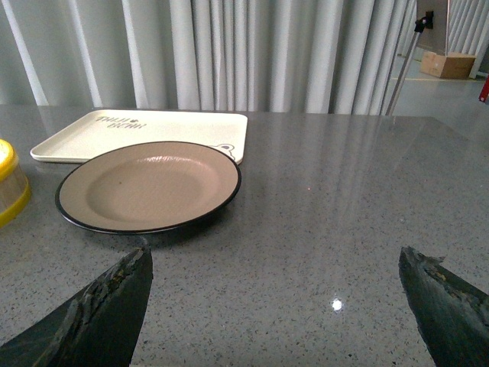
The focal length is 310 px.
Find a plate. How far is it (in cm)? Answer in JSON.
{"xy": [148, 187], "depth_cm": 42.1}
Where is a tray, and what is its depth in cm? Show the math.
Pixel: (102, 131)
Edge pixels: (53, 135), (244, 136)
Size in pixels = sqrt((244 - 53)^2 + (136 - 135)^2) = 191 px
Physical size ≈ 38.4 cm
Depth = focal length * physical size / size in pixels = 310 * 38.4 / 191 = 62.3 cm
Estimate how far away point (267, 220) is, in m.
0.40
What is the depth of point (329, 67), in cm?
74.8
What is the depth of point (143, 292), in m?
0.09
